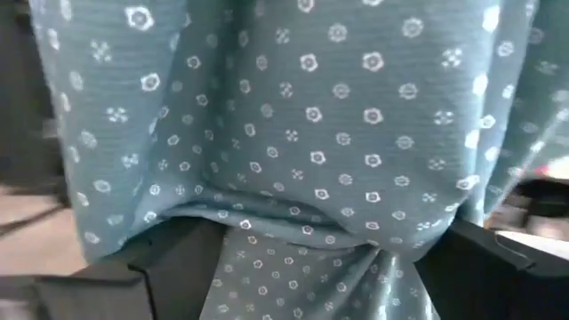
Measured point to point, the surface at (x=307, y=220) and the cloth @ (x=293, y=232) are 0.005 metres apart.
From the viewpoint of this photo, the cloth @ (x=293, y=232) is 0.080 metres away.
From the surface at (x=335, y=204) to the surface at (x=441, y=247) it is 0.034 metres.
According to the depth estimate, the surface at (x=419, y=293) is 0.095 metres from the camera.
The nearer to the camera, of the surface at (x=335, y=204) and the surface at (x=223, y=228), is the surface at (x=335, y=204).
